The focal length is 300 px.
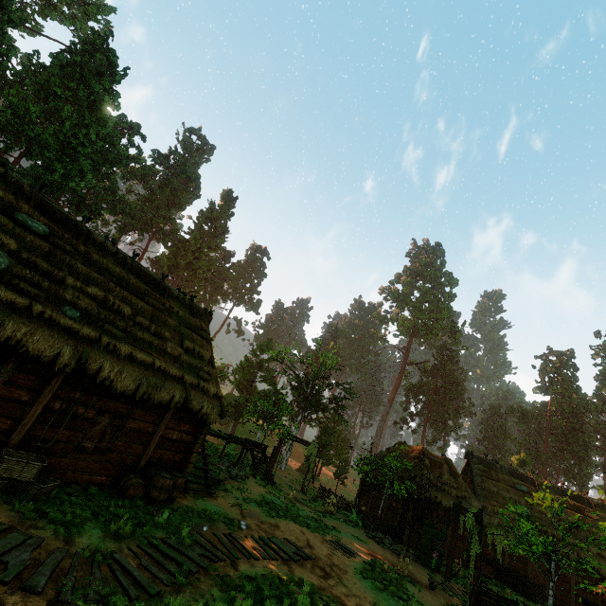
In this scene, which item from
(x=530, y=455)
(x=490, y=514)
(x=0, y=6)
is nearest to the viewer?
(x=490, y=514)

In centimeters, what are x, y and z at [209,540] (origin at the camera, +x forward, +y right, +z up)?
(923, -284, -722)

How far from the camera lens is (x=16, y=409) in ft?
25.9

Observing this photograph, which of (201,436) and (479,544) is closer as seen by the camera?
(201,436)

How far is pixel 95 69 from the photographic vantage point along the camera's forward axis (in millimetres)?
30062

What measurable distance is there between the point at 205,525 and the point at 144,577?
4374 mm

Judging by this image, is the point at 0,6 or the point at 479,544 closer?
the point at 479,544

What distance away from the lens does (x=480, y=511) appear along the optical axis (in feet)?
46.6

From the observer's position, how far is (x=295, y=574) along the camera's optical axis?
9.44 metres

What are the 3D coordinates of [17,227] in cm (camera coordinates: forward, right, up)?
(909, -857, 226)

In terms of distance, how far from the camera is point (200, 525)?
10117 mm

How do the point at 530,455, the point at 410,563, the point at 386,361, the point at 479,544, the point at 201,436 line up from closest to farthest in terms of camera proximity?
the point at 201,436 → the point at 479,544 → the point at 410,563 → the point at 530,455 → the point at 386,361

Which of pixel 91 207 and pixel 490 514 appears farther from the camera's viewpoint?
pixel 91 207

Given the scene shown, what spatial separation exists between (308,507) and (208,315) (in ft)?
46.0

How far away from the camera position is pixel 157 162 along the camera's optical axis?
58.1m

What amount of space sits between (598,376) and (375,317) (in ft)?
154

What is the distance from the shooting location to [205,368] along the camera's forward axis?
1380 centimetres

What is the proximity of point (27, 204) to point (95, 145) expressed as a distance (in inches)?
1207

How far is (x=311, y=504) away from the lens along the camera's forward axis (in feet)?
69.7

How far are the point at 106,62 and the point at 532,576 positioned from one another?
57.5 meters

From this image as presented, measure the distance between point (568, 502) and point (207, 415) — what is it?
3043 centimetres

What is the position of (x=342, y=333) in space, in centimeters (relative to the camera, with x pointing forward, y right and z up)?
(6750, 875, -686)

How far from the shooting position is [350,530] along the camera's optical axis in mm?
17594
